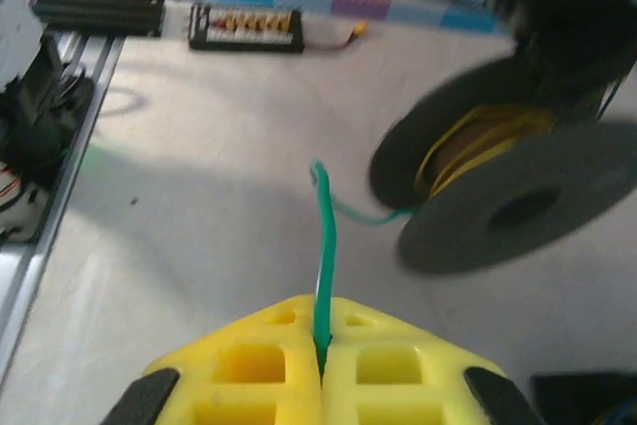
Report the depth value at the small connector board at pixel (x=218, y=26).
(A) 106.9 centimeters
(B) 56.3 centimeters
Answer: (B) 56.3 centimeters
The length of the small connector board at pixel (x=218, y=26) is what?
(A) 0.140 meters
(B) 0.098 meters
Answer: (A) 0.140 meters
